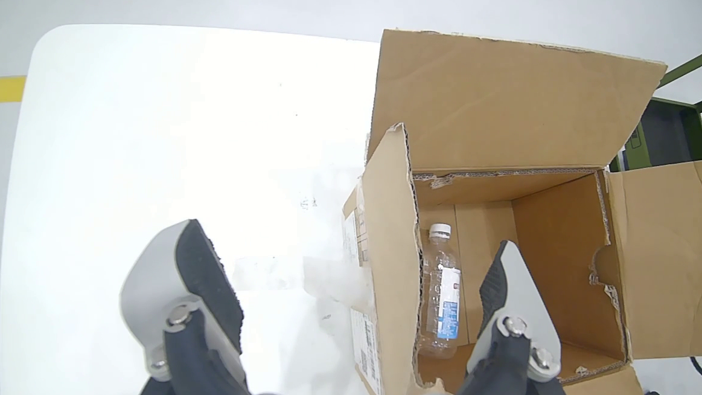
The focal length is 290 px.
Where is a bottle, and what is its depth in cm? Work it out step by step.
Pixel: (438, 340)
Opposite edges: (437, 357), (444, 223)
Apparent size = √((444 − 437)² + (357 − 223)²) = 134 px
True size ≈ 18.5 cm
Depth = focal length × true size / apparent size = 290 × 18.5 / 134 = 40.0 cm
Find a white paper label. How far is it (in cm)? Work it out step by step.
Pixel: (451, 276)
Opposite edges: (447, 339), (450, 268)
Apparent size = √((450 − 447)² + (339 − 268)²) = 71 px
True size ≈ 9.3 cm
Depth = focal length × true size / apparent size = 290 × 9.3 / 71 = 38.0 cm
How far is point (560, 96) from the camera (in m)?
0.265
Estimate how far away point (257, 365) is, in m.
0.387
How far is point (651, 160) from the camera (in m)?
0.783
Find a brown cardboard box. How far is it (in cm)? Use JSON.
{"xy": [516, 130], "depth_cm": 28.3}
